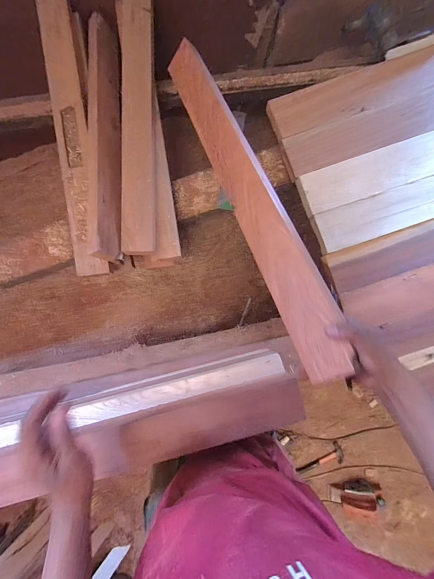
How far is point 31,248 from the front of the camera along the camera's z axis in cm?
70.9

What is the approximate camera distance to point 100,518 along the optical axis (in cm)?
123.4

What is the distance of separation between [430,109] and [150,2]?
789mm

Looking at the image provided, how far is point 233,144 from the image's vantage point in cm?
47.6

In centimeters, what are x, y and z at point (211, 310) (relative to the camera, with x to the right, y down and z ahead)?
(-2.1, 7.9, 95.8)

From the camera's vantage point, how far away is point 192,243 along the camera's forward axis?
93.8 centimetres

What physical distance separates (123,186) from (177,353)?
0.469 meters

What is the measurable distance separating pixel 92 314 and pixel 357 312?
90.5 cm

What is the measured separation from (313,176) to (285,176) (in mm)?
92

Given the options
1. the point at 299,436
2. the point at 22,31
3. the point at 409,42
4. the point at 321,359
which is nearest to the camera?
the point at 321,359

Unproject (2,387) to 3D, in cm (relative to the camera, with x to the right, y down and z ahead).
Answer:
(-61.1, 27.8, 72.1)

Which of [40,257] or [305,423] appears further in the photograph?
[305,423]

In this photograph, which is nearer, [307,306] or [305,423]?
[307,306]

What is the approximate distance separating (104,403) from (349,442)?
1421mm

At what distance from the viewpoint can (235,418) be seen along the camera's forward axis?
0.453 m

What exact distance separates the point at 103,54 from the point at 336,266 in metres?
0.857

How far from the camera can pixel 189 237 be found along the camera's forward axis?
928 millimetres

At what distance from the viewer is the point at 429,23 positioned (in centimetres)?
100.0

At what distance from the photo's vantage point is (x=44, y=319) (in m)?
0.991

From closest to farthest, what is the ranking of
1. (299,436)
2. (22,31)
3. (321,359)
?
(321,359)
(22,31)
(299,436)

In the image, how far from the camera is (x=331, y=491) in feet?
4.345

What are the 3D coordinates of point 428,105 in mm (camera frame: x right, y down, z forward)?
(561, -487, 671)

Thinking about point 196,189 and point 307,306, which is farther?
point 196,189
